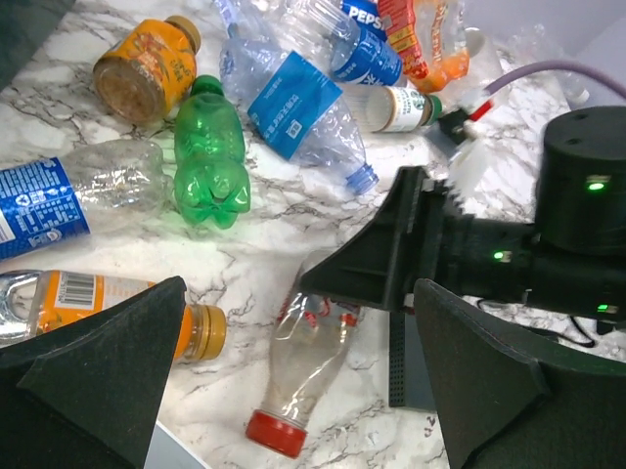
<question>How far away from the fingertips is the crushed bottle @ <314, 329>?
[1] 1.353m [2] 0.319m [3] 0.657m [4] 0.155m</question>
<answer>[4]</answer>
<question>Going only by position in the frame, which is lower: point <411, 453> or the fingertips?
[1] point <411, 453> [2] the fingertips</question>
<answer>[1]</answer>
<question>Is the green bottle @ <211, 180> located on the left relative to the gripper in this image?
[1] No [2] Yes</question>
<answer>[2]</answer>
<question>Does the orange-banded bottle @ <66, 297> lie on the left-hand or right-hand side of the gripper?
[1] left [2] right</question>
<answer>[1]</answer>
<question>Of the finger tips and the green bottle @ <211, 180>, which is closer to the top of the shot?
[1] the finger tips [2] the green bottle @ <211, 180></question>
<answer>[2]</answer>
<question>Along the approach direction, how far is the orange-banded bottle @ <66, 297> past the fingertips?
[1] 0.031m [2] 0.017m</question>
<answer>[1]</answer>
